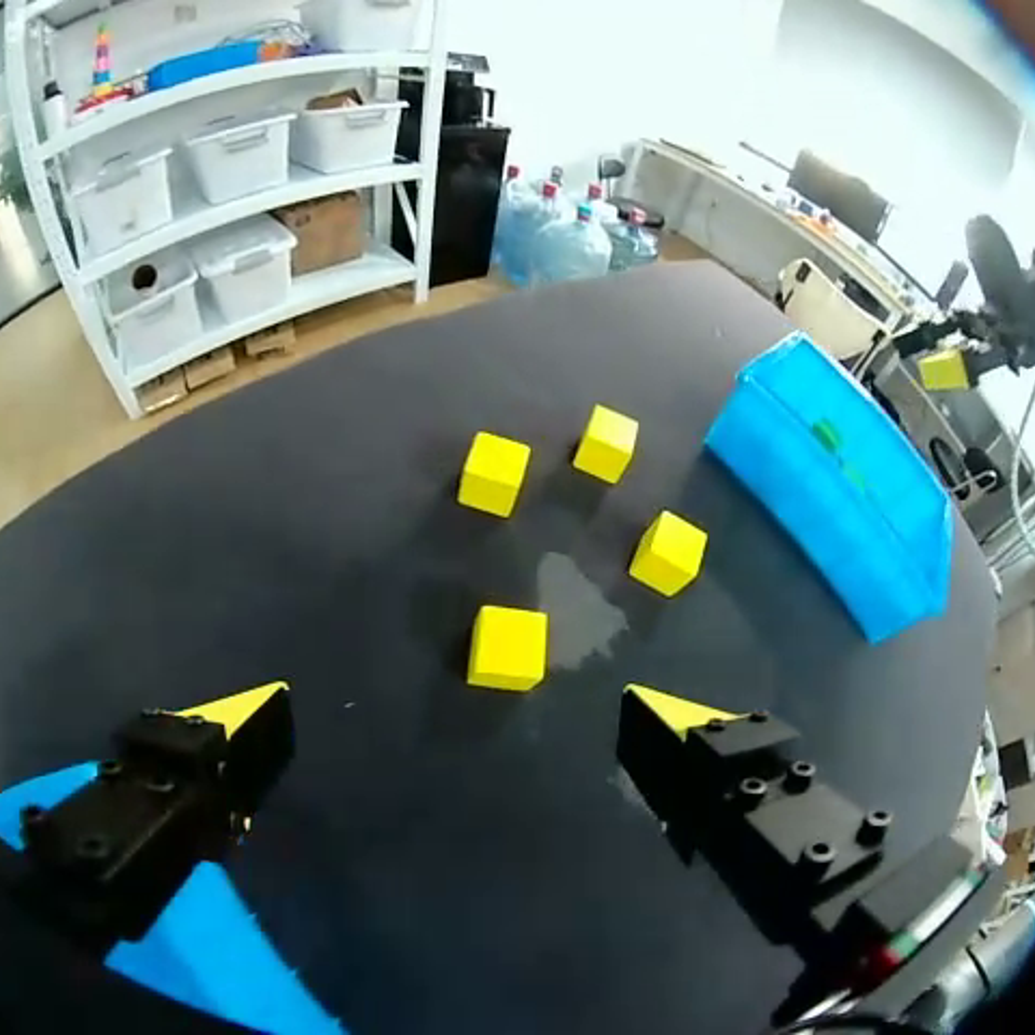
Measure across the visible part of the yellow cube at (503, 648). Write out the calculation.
Real size: about 3.2 cm
Edges: (473, 645), (546, 654)
Size in pixels = sqrt((546 - 473)^2 + (654 - 645)^2) = 74 px
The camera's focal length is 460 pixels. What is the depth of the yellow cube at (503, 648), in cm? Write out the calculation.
Distance = focal length * real size / size in pixels = 460 * 3.2 / 74 = 19.9 cm
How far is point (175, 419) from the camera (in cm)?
27.0
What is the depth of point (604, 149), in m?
1.774
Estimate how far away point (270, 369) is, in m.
1.298
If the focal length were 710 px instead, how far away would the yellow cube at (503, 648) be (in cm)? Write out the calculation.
Distance = focal length * real size / size in pixels = 710 * 3.2 / 74 = 30.7 cm
